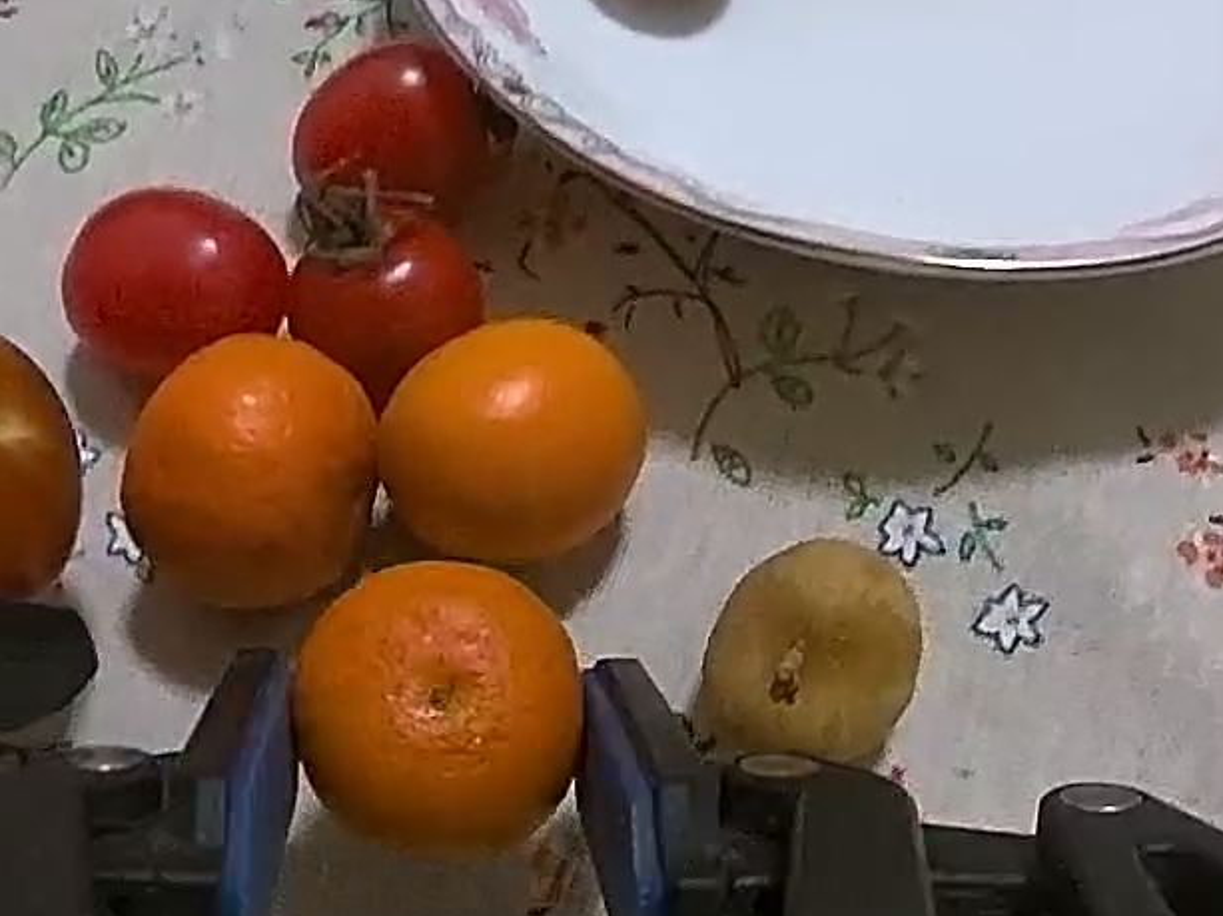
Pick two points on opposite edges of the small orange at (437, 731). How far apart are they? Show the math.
Real size ~ 2.8 cm
Endpoints: (432, 854), (445, 561)
Apparent size = sqrt((445 - 432)**2 + (854 - 561)**2) = 293 px
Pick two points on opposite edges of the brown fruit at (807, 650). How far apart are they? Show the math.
Real size ~ 2.5 cm
Endpoints: (710, 629), (919, 675)
Apparent size = sqrt((919 - 710)**2 + (675 - 629)**2) = 214 px
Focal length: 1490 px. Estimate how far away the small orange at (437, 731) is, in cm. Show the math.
Depth = focal length * real size / apparent size = 1490 * 2.8 / 293 = 14.2 cm
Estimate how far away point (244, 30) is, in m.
0.260
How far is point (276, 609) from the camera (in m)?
0.194
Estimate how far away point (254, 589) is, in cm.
18.0
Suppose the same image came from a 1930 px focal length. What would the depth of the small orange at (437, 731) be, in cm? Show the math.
Depth = focal length * real size / apparent size = 1930 * 2.8 / 293 = 18.4 cm
